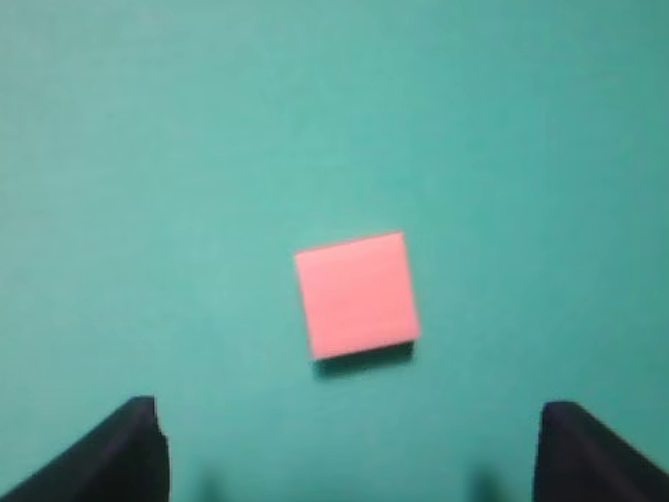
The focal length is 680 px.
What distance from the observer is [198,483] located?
21.1 cm

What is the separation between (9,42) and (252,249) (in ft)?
0.330

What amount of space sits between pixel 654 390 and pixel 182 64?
0.175 m

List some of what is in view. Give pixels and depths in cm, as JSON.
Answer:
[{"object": "lone cube", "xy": [355, 296], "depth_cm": 18.5}]

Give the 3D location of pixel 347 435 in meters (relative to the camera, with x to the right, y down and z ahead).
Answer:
(0.004, 0.056, 0.208)

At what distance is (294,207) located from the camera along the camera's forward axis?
0.693ft

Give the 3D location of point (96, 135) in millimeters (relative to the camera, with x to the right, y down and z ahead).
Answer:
(-74, -36, 215)

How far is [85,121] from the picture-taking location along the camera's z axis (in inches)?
8.50

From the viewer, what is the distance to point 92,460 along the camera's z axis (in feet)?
0.307

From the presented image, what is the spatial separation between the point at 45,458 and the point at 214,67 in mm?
131

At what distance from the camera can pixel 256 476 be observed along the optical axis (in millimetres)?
210

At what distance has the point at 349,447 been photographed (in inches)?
8.20

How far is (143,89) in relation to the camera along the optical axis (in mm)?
215

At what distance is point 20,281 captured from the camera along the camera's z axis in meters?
0.215

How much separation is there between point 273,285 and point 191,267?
0.086 feet
